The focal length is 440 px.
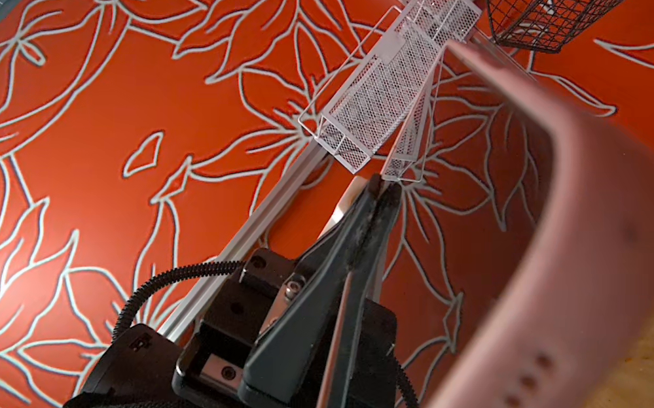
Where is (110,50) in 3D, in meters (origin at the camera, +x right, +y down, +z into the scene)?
(-0.349, -0.233, 0.708)

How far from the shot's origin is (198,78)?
2.344 feet

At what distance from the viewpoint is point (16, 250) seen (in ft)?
2.193

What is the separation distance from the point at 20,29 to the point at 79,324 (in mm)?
447

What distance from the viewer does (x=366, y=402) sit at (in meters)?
0.157

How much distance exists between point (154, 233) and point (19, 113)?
27.4 centimetres

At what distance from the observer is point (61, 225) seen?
676 mm

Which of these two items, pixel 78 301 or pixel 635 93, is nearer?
pixel 635 93

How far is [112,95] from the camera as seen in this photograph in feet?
2.299

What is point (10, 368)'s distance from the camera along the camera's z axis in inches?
25.69

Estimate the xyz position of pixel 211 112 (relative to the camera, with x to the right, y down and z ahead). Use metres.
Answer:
(-0.187, -0.139, 0.711)

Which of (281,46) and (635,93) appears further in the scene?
(281,46)

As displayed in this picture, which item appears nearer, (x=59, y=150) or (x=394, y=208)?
(x=394, y=208)

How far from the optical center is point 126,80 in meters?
0.705

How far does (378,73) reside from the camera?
0.585 m

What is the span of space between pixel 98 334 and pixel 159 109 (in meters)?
0.334

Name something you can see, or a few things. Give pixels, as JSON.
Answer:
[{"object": "phone case", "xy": [573, 255]}]

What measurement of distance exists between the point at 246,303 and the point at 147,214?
1.799 ft
